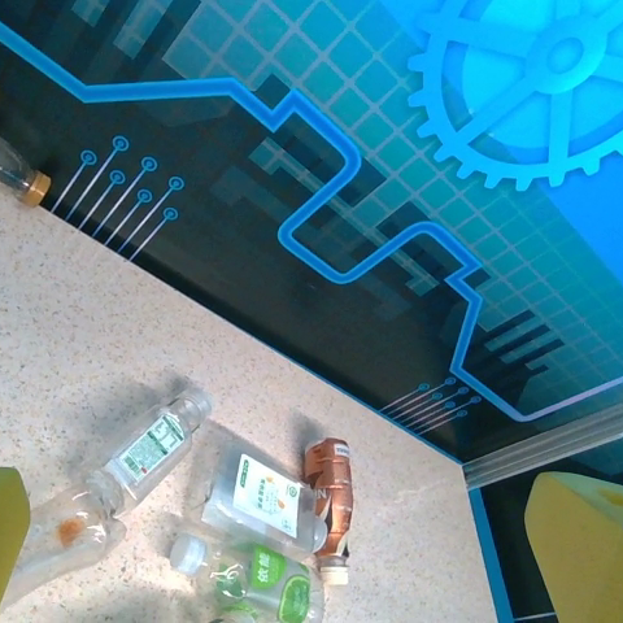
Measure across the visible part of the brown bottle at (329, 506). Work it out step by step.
Actual size ~ 16.2 cm
Endpoints: (325, 439), (335, 584)
Size in pixels = sqrt((335 - 325)**2 + (584 - 439)**2) = 145 px
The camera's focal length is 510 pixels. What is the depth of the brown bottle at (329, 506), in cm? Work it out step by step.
Depth = focal length * actual size / size in pixels = 510 * 16.2 / 145 = 57.0 cm
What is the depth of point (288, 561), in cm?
49.7
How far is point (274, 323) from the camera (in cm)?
74.1
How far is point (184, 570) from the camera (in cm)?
44.4
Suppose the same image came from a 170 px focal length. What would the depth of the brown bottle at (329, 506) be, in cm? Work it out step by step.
Depth = focal length * actual size / size in pixels = 170 * 16.2 / 145 = 19.0 cm
